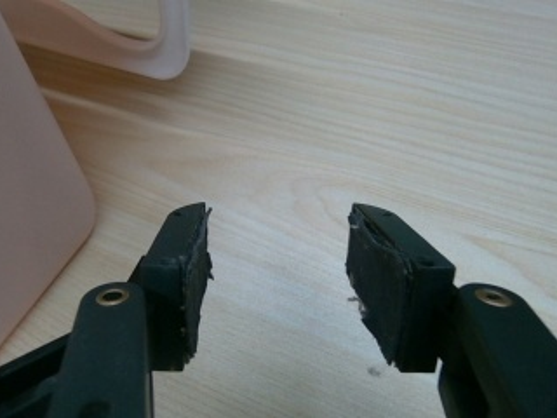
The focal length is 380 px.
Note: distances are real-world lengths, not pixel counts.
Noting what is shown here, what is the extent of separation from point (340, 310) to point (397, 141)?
0.105m

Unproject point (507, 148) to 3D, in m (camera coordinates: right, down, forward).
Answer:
(0.122, -0.032, 0.214)

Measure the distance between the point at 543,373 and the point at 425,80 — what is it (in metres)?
0.225

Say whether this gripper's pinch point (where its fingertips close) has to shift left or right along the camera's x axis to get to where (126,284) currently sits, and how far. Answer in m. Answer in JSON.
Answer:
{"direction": "left", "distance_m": 0.027}

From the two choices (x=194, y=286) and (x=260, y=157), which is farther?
(x=260, y=157)

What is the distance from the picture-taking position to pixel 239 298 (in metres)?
0.155

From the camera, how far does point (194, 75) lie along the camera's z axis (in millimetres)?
242

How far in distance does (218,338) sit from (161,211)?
68 mm

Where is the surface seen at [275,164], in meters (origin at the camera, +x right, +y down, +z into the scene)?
(-0.002, -0.023, 0.199)

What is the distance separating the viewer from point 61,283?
15.4 cm

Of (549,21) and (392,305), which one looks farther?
(549,21)

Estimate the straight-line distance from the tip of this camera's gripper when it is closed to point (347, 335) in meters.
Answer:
0.062

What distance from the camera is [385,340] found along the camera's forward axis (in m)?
0.083

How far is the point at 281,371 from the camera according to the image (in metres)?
0.140

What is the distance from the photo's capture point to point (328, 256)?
0.169 meters

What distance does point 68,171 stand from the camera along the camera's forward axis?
144 millimetres

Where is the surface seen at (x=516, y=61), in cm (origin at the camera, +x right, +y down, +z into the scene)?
(15.5, -9.6, 26.1)

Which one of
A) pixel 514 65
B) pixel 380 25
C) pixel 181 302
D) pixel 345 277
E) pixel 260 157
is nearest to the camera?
pixel 181 302

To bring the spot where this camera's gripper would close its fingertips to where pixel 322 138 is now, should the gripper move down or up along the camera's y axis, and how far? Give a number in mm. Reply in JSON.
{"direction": "up", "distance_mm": 45}

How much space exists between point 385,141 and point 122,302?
17.9cm

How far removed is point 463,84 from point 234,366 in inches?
8.53

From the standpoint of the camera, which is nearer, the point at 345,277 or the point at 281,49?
the point at 345,277

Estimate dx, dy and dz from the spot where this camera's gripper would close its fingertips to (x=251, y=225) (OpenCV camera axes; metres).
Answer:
(-0.012, 0.001, 0.064)

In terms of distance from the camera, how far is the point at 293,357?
5.62 inches

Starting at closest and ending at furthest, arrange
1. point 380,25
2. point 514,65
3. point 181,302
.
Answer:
point 181,302 → point 514,65 → point 380,25

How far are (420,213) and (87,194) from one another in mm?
154

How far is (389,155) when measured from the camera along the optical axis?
8.12 inches
